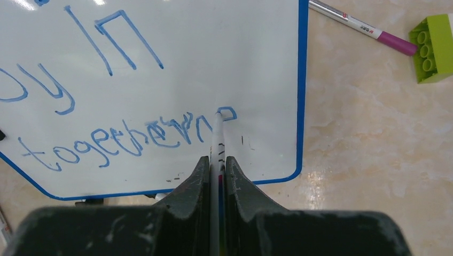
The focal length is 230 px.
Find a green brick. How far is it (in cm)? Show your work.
Pixel: (431, 34)
Edges: (431, 16), (431, 82)
Apparent size = 82 - 16 = 66 px
True size ~ 6.9 cm
Depth = focal length * true size / apparent size = 230 * 6.9 / 66 = 24.0 cm
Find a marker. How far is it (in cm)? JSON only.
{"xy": [400, 45], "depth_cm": 26.1}
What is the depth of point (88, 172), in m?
0.244
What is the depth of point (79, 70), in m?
0.169
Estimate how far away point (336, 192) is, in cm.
25.6
